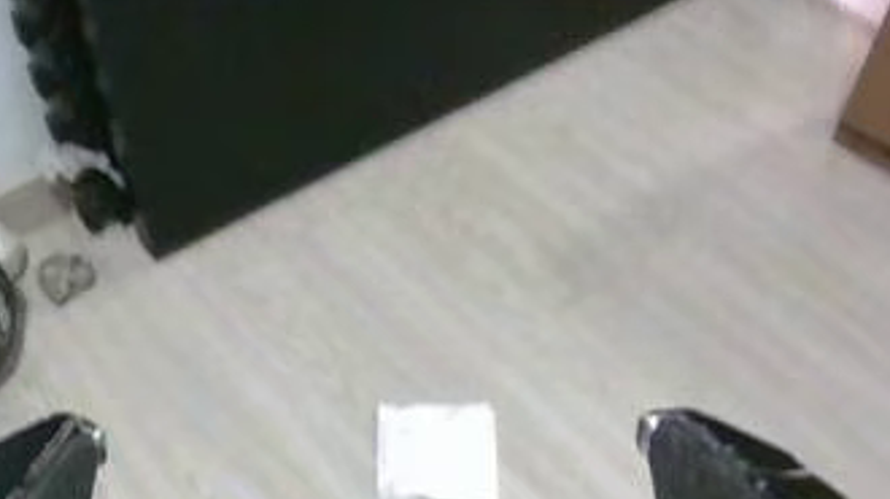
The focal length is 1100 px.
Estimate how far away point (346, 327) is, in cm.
100.6
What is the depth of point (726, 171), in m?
1.090
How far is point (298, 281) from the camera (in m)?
1.043
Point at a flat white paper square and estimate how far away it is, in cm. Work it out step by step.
Position in the image: (440, 454)
Opposite edges: (376, 455), (497, 455)
Size in the image = 497 - 376 = 121 px
True size ≈ 10.1 cm
Depth = focal length × true size / size in the image = 1100 × 10.1 / 121 = 91.8 cm
